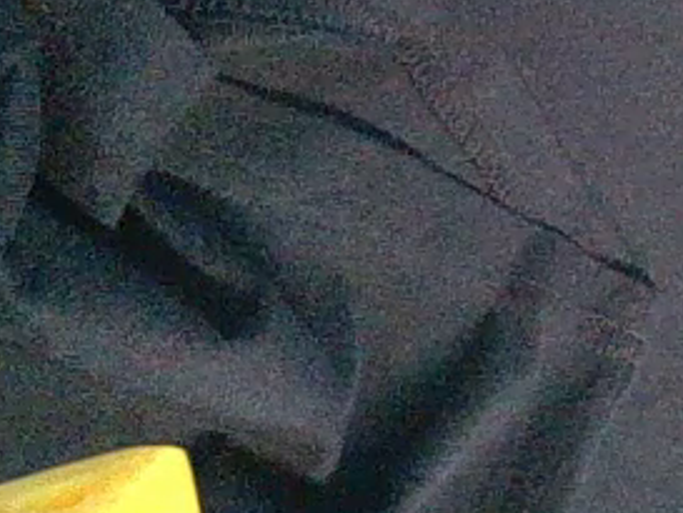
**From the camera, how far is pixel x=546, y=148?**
9.4 inches

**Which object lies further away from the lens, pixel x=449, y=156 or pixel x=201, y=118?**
Pixel x=449, y=156

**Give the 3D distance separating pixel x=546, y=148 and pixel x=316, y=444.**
3.7 inches

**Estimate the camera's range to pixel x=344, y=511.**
7.9 inches

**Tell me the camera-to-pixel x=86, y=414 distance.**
7.0 inches

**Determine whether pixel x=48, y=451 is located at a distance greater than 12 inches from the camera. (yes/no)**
No

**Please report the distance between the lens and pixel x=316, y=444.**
7.7 inches

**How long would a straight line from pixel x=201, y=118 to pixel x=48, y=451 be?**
2.5 inches

